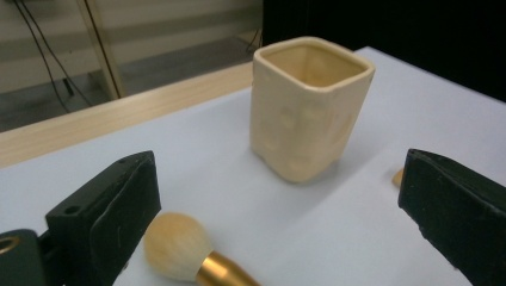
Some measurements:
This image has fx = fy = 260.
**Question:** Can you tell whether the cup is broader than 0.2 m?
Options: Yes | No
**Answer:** No

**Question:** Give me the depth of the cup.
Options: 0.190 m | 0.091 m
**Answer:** 0.190 m

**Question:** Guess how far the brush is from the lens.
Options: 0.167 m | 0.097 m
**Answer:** 0.167 m

